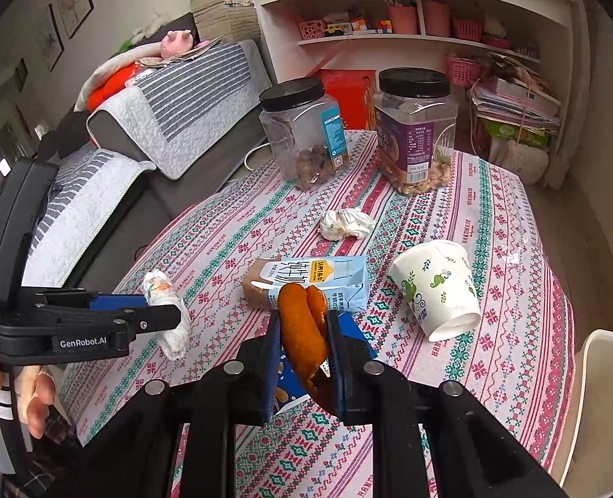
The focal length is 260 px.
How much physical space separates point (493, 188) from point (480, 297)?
20.3 centimetres

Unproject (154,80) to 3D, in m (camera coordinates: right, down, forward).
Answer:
(-0.429, -0.482, 0.522)

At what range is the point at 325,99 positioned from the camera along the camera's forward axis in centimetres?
31.5

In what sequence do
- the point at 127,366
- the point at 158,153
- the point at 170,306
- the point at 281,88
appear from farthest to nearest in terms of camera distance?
the point at 158,153, the point at 281,88, the point at 127,366, the point at 170,306

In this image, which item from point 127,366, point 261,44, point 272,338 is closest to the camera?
point 272,338

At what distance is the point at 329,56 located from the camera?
0.863m

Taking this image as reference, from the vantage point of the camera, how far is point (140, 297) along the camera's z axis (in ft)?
0.629

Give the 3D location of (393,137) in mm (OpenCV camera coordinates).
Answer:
(113, -145, 299)

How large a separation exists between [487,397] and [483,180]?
31.6cm

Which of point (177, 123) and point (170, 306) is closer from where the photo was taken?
point (170, 306)

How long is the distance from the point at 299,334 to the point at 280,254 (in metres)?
0.226

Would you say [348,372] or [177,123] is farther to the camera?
[177,123]

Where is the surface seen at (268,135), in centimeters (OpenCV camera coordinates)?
(-5.9, -17.7, 37.5)

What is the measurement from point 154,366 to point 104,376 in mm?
103

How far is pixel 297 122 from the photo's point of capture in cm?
31.8

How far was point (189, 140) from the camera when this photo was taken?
2.308 feet

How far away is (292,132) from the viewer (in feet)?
1.082

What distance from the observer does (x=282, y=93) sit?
0.300m

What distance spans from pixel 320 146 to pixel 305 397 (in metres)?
0.321

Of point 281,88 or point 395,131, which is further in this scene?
point 281,88

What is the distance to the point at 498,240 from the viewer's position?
10.01 inches

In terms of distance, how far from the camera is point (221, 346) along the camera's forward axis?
10.10 inches

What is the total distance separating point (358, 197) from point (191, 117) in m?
0.641
